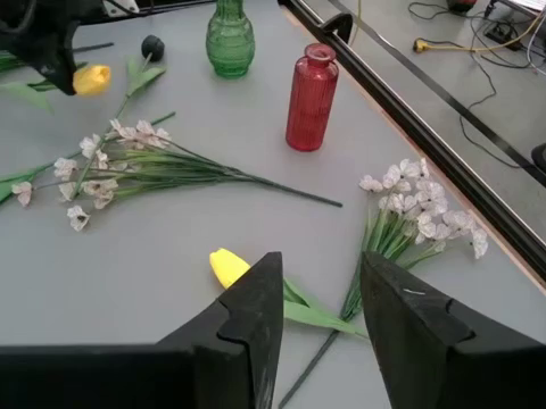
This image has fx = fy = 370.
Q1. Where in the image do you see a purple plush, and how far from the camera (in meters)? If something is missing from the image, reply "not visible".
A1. not visible

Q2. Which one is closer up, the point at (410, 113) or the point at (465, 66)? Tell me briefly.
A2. The point at (410, 113), by the look of it.

